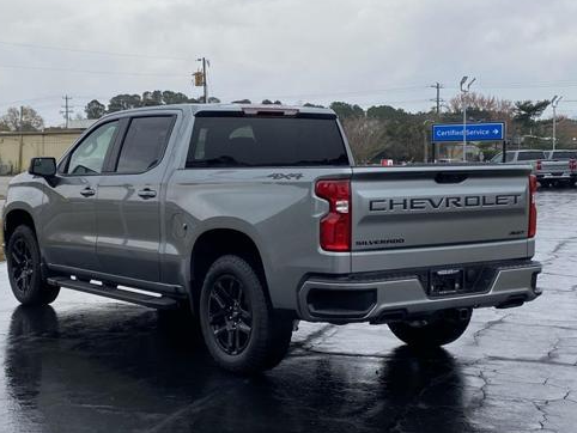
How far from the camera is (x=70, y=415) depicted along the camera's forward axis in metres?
5.46

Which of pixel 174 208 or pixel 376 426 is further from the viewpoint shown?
pixel 174 208

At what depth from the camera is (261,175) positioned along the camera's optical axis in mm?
6024

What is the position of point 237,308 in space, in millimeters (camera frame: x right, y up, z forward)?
(-376, -678, 6286)

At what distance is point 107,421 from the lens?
5326 mm

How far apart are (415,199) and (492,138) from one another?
3313 cm

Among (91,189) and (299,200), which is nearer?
(299,200)

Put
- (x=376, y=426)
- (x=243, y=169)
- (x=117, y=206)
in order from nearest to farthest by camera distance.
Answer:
(x=376, y=426)
(x=243, y=169)
(x=117, y=206)

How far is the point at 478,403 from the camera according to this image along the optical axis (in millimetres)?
5722

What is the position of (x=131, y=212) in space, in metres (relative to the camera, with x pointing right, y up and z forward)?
(-1.36, 0.04, 7.30)

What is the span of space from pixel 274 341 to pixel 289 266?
66 cm

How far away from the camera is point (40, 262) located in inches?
349

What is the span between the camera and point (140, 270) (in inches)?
285

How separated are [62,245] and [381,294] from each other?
4.01 meters

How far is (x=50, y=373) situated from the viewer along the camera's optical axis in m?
6.55

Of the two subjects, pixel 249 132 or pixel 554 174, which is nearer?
pixel 249 132

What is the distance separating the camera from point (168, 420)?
535 centimetres

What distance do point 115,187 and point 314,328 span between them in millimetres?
2343

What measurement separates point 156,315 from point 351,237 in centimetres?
401

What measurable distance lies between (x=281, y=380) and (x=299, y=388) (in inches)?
9.1

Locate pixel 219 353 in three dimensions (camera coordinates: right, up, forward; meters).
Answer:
(-0.52, -1.04, 6.41)

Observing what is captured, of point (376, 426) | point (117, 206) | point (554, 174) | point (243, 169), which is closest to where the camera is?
point (376, 426)

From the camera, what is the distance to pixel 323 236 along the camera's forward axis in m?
5.48
